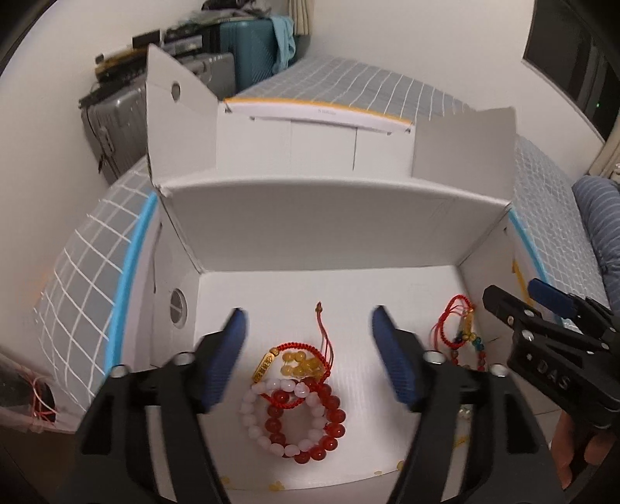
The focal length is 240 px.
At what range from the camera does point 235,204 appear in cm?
16.1

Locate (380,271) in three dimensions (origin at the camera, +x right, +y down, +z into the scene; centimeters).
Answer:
(8.2, 1.9, 25.9)

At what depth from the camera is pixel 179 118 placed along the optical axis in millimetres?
165

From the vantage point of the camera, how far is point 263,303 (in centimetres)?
22.4

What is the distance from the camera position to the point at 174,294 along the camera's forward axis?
6.67 inches

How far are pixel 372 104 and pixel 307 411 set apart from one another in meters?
0.775

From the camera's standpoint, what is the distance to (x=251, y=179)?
14.7 cm

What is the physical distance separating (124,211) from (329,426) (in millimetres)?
353

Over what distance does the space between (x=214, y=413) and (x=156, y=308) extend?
0.106m

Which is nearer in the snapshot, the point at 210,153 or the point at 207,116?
the point at 207,116

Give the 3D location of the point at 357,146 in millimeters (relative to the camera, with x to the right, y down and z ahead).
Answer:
(82, -177, 359)

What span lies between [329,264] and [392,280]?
77 millimetres

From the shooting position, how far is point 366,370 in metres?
0.197

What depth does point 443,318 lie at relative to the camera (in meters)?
0.229

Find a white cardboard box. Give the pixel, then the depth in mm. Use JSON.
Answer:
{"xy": [333, 217], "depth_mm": 185}

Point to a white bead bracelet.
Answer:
(256, 419)

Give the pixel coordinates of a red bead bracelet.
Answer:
[314,430]

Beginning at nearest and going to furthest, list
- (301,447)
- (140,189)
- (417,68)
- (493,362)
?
1. (301,447)
2. (493,362)
3. (140,189)
4. (417,68)

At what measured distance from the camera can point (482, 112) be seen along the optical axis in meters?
0.202

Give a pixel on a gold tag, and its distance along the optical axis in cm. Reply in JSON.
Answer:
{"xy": [267, 363], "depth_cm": 18.8}

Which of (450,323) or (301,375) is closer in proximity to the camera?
(301,375)
